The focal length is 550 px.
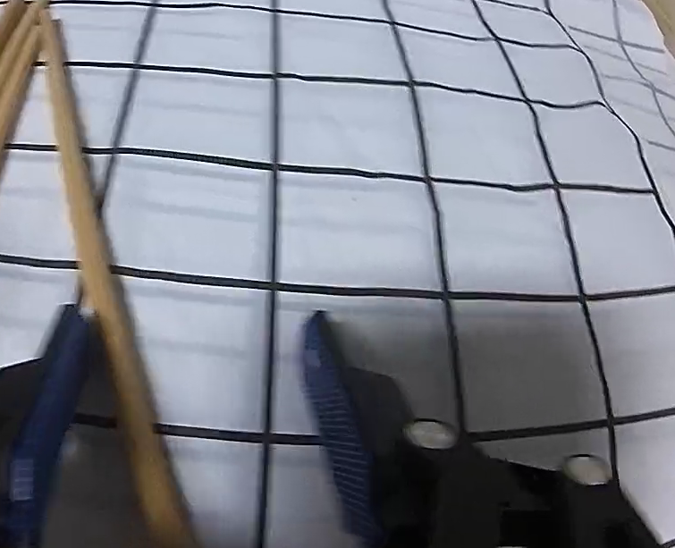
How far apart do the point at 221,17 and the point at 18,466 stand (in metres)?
0.173

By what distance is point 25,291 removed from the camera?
119 mm

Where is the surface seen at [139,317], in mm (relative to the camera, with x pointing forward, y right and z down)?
(125, -46, 11)

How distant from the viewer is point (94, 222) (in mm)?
132

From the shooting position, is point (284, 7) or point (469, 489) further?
point (284, 7)

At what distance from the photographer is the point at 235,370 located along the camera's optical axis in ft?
0.409

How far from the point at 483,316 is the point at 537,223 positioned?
40 mm

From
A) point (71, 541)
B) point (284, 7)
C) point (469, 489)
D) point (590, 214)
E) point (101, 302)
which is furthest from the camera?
point (284, 7)

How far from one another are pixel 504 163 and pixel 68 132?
13.8cm

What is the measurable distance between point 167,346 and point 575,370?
0.109 meters

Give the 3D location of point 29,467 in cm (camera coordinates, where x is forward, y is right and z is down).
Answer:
(6.7, -4.2, 3.0)

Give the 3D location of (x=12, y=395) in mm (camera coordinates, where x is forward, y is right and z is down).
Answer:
(78, -52, 22)

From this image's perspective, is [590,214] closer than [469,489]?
No

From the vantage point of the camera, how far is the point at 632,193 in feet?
0.585

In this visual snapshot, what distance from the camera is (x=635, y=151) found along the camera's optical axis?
0.188 metres

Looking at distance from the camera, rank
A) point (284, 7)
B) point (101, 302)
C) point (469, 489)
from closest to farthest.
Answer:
point (469, 489) < point (101, 302) < point (284, 7)

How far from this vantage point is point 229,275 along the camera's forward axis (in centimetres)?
13.6

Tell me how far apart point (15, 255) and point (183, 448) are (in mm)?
66

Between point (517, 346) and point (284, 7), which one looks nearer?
point (517, 346)

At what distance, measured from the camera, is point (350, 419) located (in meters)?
0.090

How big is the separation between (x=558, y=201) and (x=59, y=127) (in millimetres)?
159

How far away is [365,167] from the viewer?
16.2 centimetres

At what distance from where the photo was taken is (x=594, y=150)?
18.5cm
